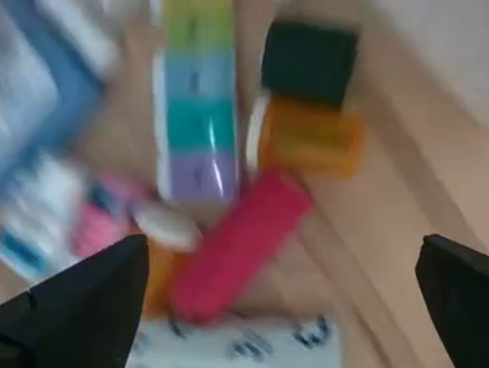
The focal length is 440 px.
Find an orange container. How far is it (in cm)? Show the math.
Pixel: (305, 138)
Edge pixels: (248, 132), (364, 140)
Size in pixels = sqrt((364 - 248)^2 + (140 - 132)^2) = 116 px
True size: about 7.8 cm
Distance from the camera = focal length * true size / size in pixels = 440 * 7.8 / 116 = 29.6 cm
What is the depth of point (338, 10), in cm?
28.9
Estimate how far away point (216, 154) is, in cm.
29.1
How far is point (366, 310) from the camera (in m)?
0.297
